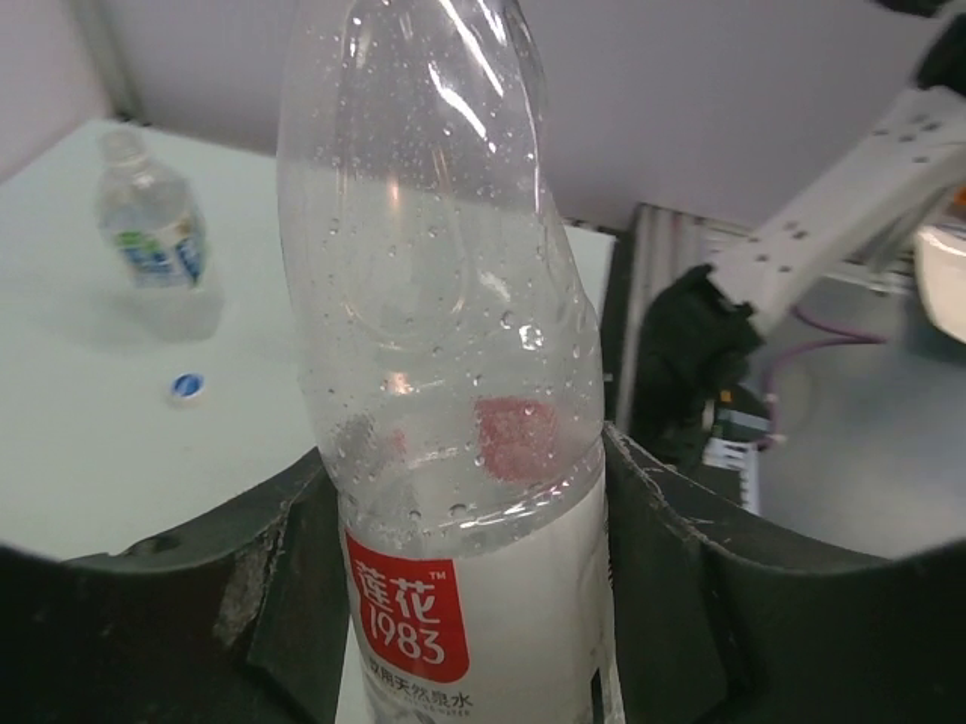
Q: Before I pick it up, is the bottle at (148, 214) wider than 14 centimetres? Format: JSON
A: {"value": false}
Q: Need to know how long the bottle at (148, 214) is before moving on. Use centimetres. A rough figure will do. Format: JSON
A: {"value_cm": 20}
